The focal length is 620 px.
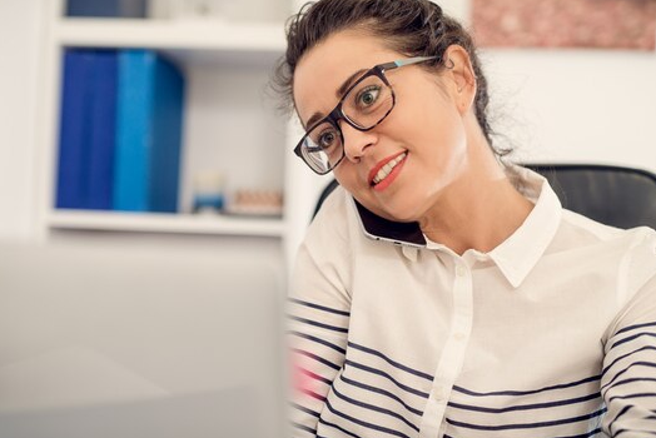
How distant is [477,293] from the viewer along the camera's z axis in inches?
35.0

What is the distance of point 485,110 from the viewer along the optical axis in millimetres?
1089

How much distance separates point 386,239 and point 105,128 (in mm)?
981

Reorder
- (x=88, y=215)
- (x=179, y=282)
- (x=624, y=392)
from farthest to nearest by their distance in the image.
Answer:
1. (x=88, y=215)
2. (x=624, y=392)
3. (x=179, y=282)

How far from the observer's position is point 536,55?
69.6 inches

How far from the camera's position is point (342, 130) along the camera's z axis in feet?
2.89

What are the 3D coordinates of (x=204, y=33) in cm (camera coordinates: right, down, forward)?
(-33, -49, 162)

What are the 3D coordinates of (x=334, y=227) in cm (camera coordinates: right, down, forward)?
(1, 1, 104)

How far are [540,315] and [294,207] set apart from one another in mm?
882

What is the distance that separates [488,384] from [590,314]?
0.16 meters

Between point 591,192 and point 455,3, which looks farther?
point 455,3

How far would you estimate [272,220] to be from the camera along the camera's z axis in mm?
1678

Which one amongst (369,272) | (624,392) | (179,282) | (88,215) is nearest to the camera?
(179,282)

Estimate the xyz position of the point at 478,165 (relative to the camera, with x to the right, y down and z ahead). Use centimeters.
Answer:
(24, -8, 98)

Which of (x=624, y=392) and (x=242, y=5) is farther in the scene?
(x=242, y=5)

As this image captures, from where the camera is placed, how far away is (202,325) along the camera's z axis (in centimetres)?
43

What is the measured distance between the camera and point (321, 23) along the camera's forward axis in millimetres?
935

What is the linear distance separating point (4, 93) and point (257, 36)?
71 cm

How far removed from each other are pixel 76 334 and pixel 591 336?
657mm

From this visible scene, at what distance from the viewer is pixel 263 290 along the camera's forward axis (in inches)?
16.8

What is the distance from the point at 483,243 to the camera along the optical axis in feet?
3.13

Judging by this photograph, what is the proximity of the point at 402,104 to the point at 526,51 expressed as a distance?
3.49 feet

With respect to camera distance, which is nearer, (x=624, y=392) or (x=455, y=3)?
(x=624, y=392)
